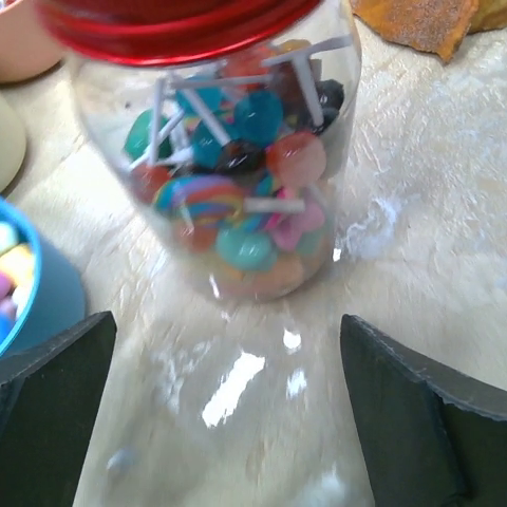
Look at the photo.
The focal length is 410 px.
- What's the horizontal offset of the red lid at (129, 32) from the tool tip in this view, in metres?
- Something like 0.011 metres left.
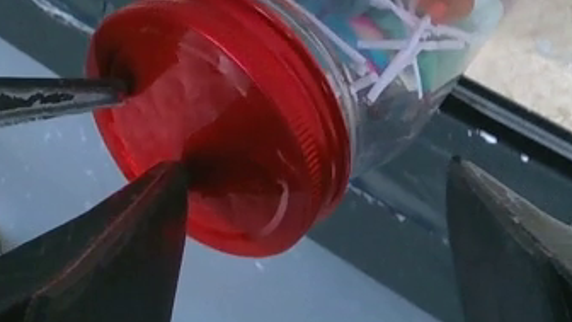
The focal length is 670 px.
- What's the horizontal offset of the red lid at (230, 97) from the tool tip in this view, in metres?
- Something like 0.016 metres left.
